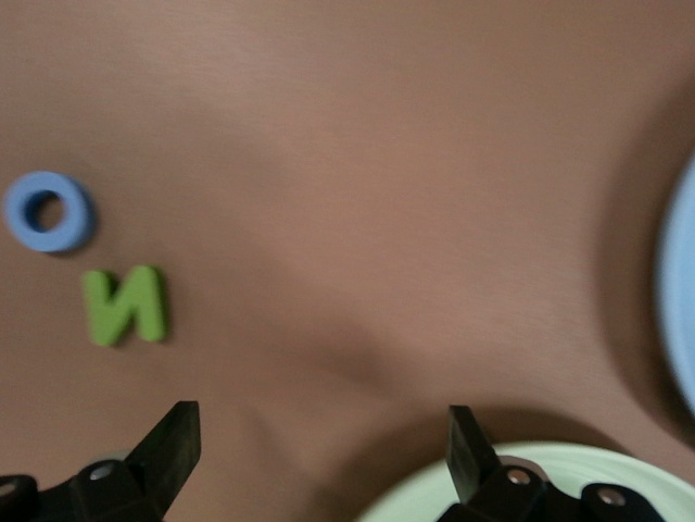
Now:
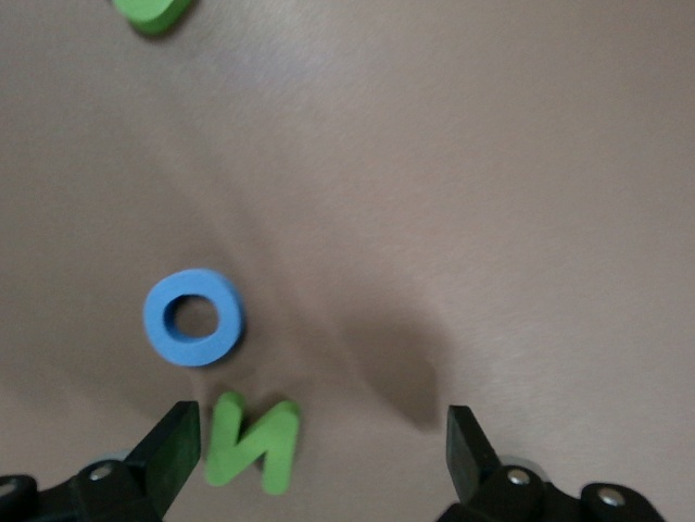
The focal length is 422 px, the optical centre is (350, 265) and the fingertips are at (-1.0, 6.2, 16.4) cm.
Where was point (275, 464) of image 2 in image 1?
[145, 314]
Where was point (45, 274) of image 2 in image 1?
out of view
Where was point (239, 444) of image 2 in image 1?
[112, 305]
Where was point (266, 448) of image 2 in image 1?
[134, 302]
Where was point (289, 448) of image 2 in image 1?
[155, 297]
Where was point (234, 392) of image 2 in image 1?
[100, 269]
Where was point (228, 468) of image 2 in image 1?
[106, 327]
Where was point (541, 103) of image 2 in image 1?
out of view
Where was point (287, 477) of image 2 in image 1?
[160, 323]
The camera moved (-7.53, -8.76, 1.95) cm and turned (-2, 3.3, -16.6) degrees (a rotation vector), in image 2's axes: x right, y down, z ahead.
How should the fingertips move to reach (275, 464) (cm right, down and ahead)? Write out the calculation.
In image 1: (145, 314)
Lens distortion: small
Without the rotation = (145, 314) rotated by (2, -3.3, 16.6) degrees = (111, 235)
Disparity in y = 235 - 464 = -229 px
Pixels from centre = 235 - 265 = -30 px
Depth = (focal length * move down - pixels from centre * move ahead) / disparity = (422 * (-8.76) - (-30) * 1.95) / (-229) = (-3696.72 - (-58.5)) / (-229) = -3638.22 / (-229) = 15.9 cm
Right of the camera = (x - centre x) * depth / focal length = (275 - 350) * 15.9 / 422 = -2.8 cm
Down from the camera = (y - centre y) * depth / focal length = (464 - 265) * 15.9 / 422 = 7.5 cm
From the fingertips = (right, down, depth) - fingertips = (-2.8, 7.5, 15.9) - (-1.0, 6.2, 16.4) = (-1.8, 1.3, -0.5) cm
Would closing now pinch that exact spot? maybe
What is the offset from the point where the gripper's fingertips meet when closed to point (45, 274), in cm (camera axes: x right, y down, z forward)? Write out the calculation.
In image 1: out of view, so can't triangulate
Depth by eye: about 14.8 cm
Right of the camera: about -10.9 cm
Down from the camera: about 0.3 cm
From the fingertips = (right, down, depth) - fingertips = (-10.9, 0.3, 14.8) - (-1.0, 6.2, 16.4) = (-9.9, -5.9, -1.6) cm
Would closing now pinch that exact spot? no
